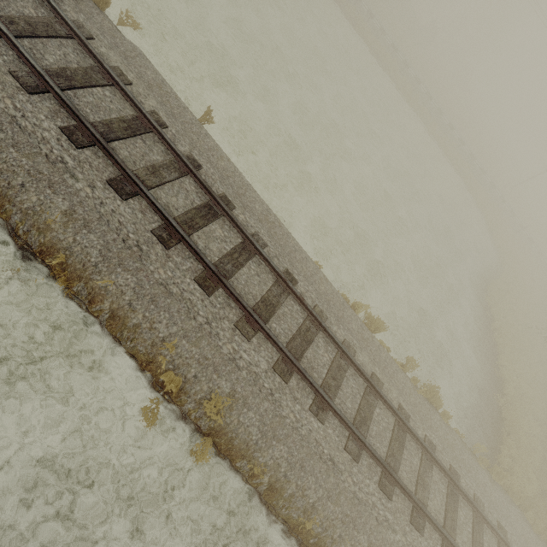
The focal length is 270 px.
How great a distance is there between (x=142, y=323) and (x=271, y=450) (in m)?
3.93

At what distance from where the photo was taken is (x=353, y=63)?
22.8m

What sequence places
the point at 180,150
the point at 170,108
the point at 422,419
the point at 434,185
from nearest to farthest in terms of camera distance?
the point at 180,150
the point at 170,108
the point at 422,419
the point at 434,185

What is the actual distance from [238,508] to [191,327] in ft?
13.5

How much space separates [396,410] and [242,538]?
16.9 ft

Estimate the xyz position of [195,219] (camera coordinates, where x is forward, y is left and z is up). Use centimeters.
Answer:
(684, 196, 136)

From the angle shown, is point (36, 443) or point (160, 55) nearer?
point (36, 443)

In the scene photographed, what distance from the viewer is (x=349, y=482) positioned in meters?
6.72

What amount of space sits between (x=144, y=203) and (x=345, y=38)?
2776cm

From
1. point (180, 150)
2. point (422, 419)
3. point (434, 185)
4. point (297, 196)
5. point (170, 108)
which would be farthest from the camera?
point (434, 185)

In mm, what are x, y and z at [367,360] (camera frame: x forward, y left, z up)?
(8617, -2976, -2733)

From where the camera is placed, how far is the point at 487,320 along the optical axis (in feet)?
57.3

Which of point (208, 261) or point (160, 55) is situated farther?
point (160, 55)

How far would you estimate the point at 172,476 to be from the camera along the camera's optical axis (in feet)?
18.5

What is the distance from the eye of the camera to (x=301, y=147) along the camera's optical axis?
13555mm

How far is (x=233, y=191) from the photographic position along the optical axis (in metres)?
8.16

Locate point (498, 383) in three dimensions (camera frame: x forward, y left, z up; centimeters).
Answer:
(1498, -1233, -601)

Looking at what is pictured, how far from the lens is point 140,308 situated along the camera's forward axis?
5.59 m

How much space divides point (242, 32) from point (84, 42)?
1091 centimetres

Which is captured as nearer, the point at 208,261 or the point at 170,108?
the point at 208,261

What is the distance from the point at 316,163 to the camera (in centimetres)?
1377
